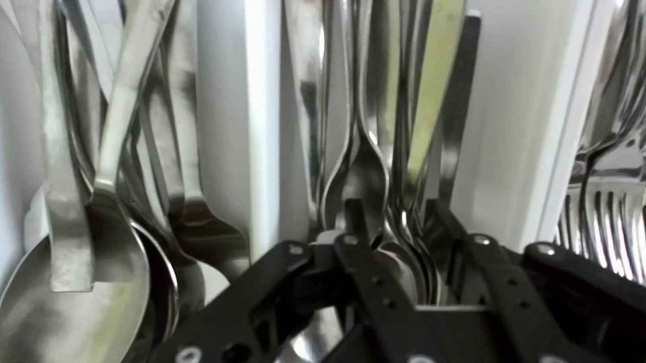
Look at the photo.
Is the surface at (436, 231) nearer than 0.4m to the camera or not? Yes.
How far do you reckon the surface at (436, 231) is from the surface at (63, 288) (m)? 0.165
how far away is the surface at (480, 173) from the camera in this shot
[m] 0.185
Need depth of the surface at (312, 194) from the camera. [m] 0.182
